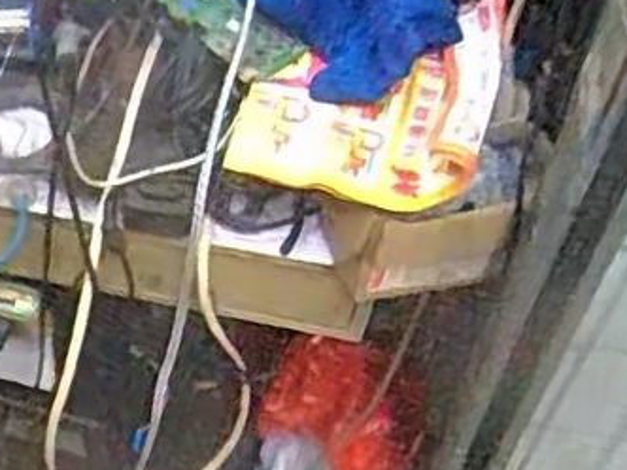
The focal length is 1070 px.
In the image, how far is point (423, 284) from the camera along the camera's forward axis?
776 millimetres

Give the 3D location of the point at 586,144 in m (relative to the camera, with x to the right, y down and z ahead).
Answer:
(0.155, -0.053, 0.656)

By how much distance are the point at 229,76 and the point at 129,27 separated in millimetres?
102

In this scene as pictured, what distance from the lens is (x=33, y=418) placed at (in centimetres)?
105.8

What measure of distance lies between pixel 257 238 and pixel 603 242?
0.235 metres

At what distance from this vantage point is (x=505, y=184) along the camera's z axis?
28.82 inches

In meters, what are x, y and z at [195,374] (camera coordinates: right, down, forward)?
(-0.102, 0.120, 0.919)

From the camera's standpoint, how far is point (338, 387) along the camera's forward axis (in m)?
1.108

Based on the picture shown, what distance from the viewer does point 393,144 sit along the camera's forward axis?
0.718m

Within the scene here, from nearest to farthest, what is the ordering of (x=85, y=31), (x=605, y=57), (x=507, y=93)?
(x=605, y=57)
(x=507, y=93)
(x=85, y=31)

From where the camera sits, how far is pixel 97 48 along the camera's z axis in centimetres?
80.3

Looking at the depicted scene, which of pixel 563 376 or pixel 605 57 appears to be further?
pixel 563 376

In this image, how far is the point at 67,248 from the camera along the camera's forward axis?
819mm

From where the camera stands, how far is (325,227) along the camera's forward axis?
2.629 feet

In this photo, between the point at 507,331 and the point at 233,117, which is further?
the point at 507,331

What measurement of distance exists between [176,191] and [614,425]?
35.7 centimetres

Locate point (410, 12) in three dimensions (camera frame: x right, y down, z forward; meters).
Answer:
(0.062, -0.148, 0.725)

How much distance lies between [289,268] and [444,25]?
0.203 meters

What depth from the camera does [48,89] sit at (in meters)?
0.807

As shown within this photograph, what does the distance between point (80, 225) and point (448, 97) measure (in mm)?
274

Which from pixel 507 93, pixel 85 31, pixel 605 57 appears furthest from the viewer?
pixel 85 31

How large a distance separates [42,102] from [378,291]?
0.296m

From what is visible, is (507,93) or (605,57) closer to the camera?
(605,57)
